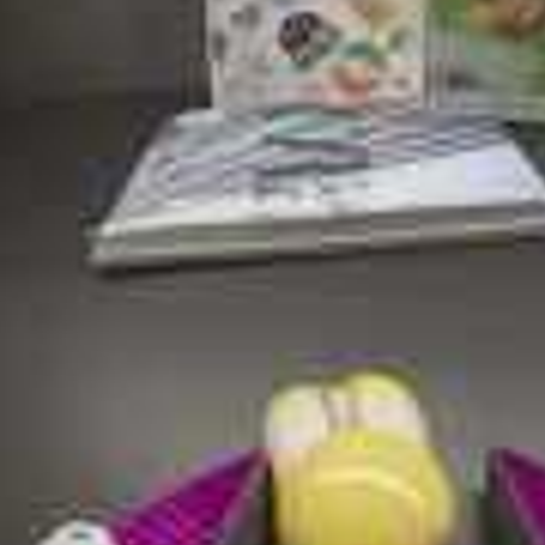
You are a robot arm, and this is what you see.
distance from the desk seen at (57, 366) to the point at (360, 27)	398 mm
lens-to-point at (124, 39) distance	600 mm
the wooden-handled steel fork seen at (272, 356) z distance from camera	Not in view
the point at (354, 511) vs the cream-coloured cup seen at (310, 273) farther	No cream-coloured cup visible
